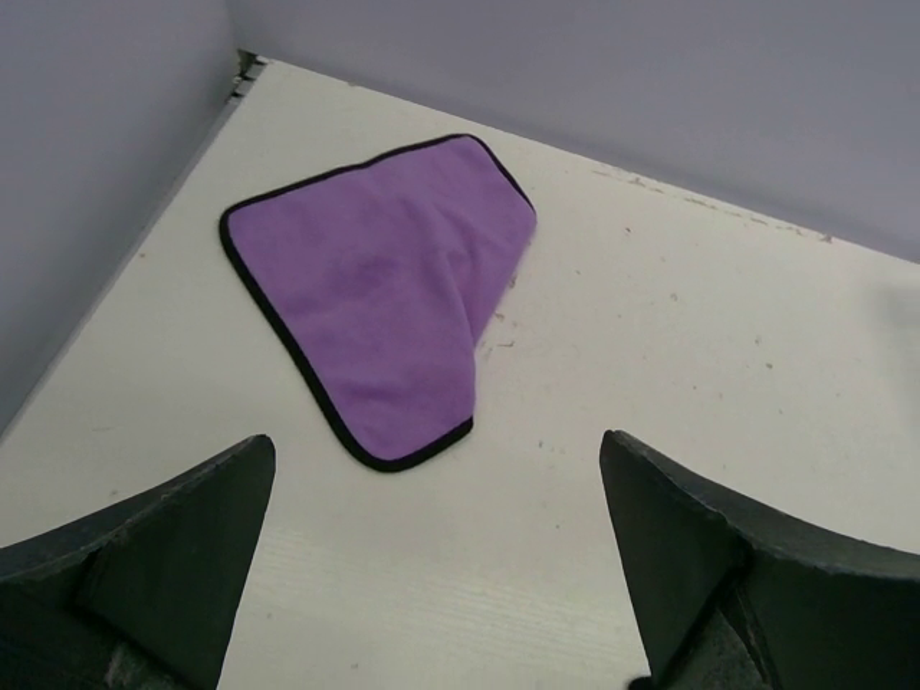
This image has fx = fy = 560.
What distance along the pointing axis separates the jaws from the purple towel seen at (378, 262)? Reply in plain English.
In the gripper's forward direction, the gap from the tips to the purple towel seen at (378, 262) measures 29.8 cm.
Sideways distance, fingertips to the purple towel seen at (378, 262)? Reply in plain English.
The TCP must translate sideways to align with the purple towel seen at (378, 262), by 6.8 cm left.
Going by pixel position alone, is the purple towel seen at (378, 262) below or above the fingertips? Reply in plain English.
In the photo, the purple towel seen at (378, 262) is above the fingertips.
